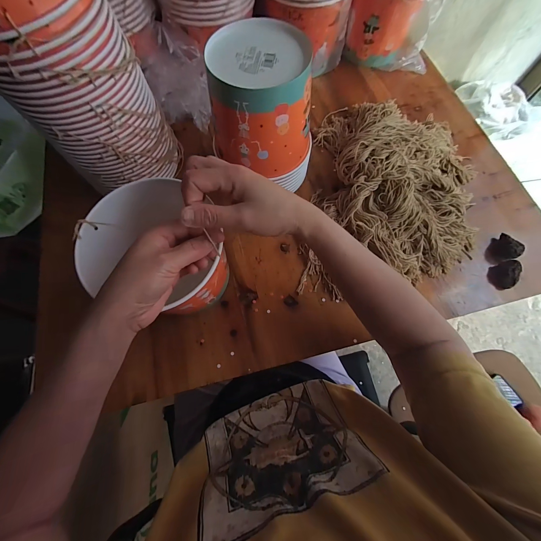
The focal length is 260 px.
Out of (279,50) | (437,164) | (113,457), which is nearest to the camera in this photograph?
(279,50)

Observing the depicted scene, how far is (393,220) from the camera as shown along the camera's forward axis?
0.399m

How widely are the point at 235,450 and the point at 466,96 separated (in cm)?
137.7

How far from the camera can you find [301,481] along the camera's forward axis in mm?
226

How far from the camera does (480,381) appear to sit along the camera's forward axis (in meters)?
0.229

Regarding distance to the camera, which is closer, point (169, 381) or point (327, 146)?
point (169, 381)

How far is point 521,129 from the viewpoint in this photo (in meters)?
0.877

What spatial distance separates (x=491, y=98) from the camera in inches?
34.85

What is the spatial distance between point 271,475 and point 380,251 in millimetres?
305

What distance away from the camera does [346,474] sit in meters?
0.226

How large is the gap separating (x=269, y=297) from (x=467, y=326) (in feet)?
3.448

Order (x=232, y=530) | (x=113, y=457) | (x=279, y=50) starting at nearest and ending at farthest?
(x=232, y=530) < (x=279, y=50) < (x=113, y=457)

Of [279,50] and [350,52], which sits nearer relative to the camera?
[279,50]

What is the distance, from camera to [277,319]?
1.280 ft

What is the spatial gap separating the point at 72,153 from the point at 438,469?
1.764 feet

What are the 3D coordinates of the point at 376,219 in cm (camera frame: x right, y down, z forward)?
(16.4, -7.8, 39.5)

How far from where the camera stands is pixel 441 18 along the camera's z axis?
0.803 m

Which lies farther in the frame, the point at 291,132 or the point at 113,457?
the point at 113,457

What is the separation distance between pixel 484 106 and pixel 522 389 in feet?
2.977

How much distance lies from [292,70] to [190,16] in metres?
0.242

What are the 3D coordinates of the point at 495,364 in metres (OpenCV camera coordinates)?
(0.562, 0.235, 0.639)

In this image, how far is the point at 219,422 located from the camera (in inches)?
12.79

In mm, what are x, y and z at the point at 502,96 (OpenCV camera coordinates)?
(830, -625, 917)
